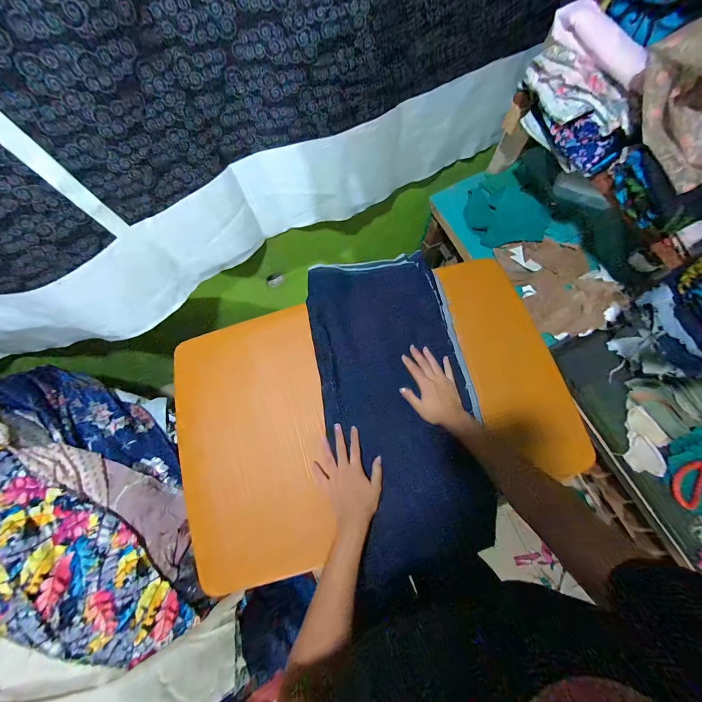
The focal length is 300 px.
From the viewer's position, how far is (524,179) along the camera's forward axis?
0.885 meters

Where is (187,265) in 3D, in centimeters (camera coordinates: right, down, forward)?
(-39.6, -20.7, 71.5)

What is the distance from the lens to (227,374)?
688 millimetres

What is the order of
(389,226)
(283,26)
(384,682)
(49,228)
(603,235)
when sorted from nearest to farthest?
(384,682) → (283,26) → (49,228) → (603,235) → (389,226)

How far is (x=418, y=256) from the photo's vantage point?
659 millimetres

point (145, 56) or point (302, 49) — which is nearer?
point (145, 56)

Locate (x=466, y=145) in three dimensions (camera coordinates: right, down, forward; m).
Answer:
(0.318, -0.562, 0.810)

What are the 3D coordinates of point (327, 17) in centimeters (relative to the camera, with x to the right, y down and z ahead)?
(-3.4, -48.1, 42.6)

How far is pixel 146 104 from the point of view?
0.420 m

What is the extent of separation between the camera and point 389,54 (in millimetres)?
509

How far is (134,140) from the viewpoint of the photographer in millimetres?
442

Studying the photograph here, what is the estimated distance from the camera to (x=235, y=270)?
0.913 m

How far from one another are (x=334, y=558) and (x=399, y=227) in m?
1.054

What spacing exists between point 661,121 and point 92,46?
738 mm

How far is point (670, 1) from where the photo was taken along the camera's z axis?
0.399 m

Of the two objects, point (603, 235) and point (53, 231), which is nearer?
point (53, 231)

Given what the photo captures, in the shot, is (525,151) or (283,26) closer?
(283,26)

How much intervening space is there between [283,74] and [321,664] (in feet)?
2.746

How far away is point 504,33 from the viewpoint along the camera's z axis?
55.8 cm

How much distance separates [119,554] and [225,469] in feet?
0.698

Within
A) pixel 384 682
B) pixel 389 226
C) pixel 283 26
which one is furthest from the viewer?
pixel 389 226

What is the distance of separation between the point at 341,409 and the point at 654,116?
0.635 m

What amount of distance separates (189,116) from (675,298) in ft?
2.640
